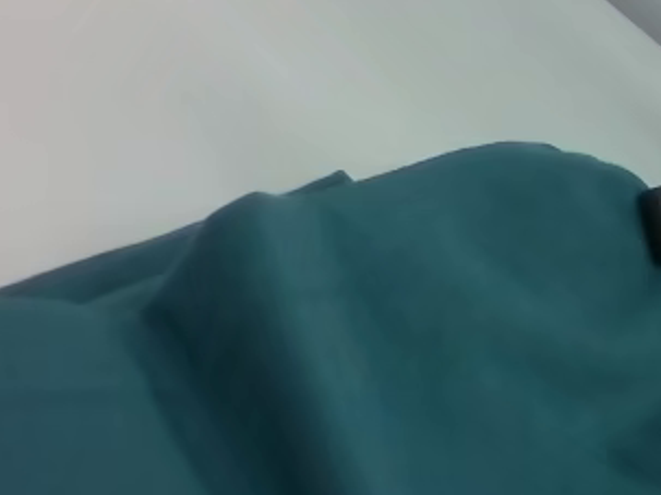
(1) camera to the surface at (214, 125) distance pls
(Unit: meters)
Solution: About 0.394 m.
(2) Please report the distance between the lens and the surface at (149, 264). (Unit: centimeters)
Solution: 30.7 cm from the camera.
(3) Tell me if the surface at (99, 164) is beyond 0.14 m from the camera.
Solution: yes
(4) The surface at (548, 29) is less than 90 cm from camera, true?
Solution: yes
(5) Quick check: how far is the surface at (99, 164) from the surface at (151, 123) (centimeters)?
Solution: They're about 3.4 cm apart.
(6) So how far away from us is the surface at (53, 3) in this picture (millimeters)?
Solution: Approximately 402 mm.
